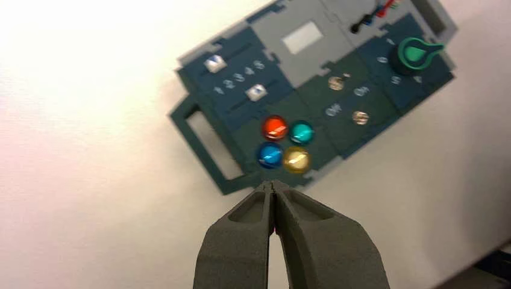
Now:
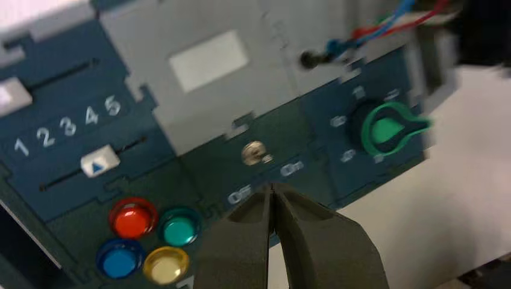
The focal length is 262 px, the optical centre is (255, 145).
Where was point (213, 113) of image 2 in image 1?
[309, 63]
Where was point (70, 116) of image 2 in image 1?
[238, 72]
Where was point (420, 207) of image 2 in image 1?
[477, 141]
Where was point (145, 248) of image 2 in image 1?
[283, 148]
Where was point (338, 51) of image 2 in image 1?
[370, 20]
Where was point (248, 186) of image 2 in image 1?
[336, 104]
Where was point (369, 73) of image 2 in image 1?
[393, 30]
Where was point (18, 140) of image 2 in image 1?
[216, 87]
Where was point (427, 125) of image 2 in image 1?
[442, 47]
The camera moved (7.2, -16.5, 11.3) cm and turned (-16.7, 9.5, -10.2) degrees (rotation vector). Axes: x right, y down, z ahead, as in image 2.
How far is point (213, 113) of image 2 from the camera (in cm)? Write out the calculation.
In image 1: (309, 63)
Lens distortion: small
With the camera's turn undone = (309, 63) rotated by (16.7, -9.5, 10.2) degrees = (292, -19)
Shift in y = -19 - 113 = -132 px
Pixels from centre = -19 - 145 = -164 px
Depth = (focal length * move down - pixels from centre * move ahead) / shift = (262 * (-16.5) - (-164) * 11.3) / (-132) = (-4323 - (-1853.2)) / (-132) = -2469.8 / (-132) = 18.7 cm
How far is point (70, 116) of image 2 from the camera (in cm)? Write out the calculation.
In image 1: (238, 72)
Lens distortion: small
With the camera's turn undone = (238, 72) rotated by (16.7, -9.5, 10.2) degrees = (211, -30)
Shift in y = -30 - 116 = -146 px
Pixels from centre = -30 - 145 = -175 px
Depth = (focal length * move down - pixels from centre * move ahead) / shift = (262 * (-16.5) - (-175) * 11.3) / (-146) = (-4323 - (-1977.5)) / (-146) = -2345.5 / (-146) = 16.1 cm
